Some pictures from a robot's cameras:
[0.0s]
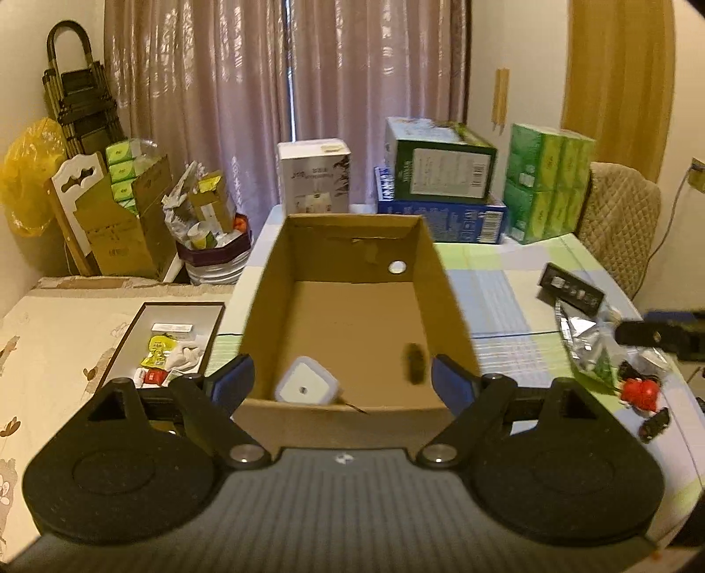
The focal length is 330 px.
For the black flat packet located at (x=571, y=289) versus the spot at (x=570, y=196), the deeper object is the spot at (x=570, y=196).
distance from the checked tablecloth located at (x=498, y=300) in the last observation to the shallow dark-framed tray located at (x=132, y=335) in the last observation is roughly 83 cm
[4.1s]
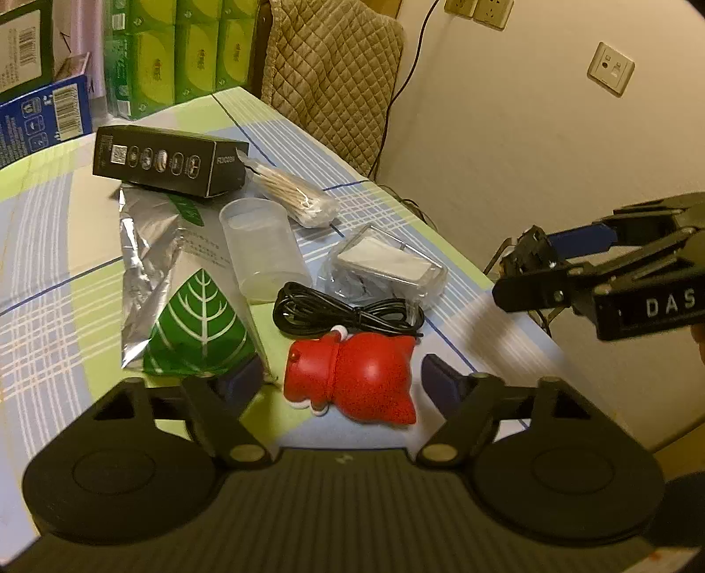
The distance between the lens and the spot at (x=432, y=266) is 23 cm.
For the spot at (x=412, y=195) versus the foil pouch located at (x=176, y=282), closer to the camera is the foil pouch located at (x=176, y=282).
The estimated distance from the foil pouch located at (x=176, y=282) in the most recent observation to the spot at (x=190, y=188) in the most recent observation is 10 cm.
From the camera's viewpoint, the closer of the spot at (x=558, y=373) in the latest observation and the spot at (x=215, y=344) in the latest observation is the spot at (x=215, y=344) in the latest observation.
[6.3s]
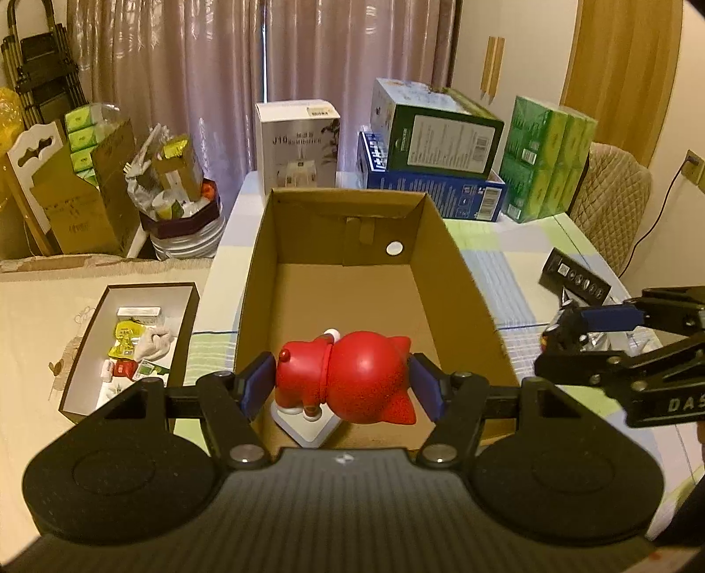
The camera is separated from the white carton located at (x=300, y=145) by 52 cm.
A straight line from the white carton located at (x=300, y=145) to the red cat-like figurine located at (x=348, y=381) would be 47 cm long.
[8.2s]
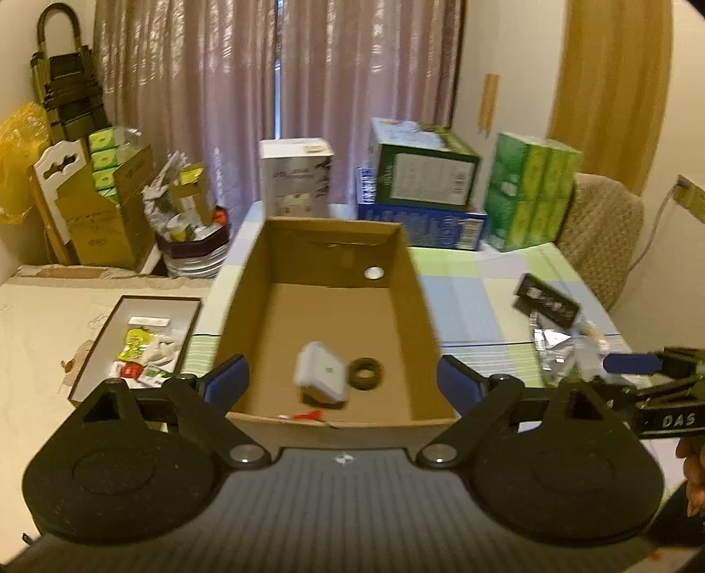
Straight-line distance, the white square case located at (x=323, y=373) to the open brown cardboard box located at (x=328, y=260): 21 cm.
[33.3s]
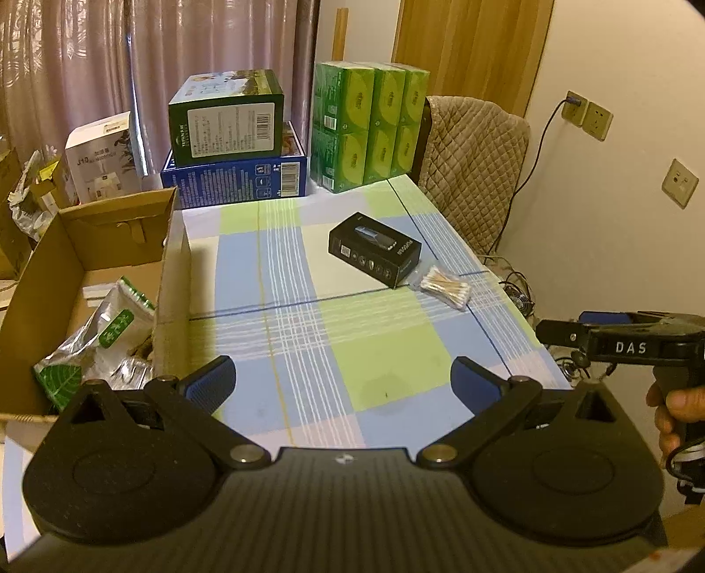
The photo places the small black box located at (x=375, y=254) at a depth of 48 cm.
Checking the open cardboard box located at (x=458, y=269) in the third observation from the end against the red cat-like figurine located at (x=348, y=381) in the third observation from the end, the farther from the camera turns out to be the open cardboard box.
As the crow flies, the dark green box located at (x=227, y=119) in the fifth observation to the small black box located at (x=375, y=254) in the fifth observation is 34 cm.
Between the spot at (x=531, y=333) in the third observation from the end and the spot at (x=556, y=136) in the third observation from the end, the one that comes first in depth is the spot at (x=531, y=333) in the third observation from the end.
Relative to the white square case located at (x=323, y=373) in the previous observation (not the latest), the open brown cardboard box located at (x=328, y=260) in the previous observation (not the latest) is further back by 16 cm.
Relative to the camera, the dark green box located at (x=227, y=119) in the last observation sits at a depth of 49 cm.
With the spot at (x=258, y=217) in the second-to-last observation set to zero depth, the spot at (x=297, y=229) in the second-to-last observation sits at -25 cm.
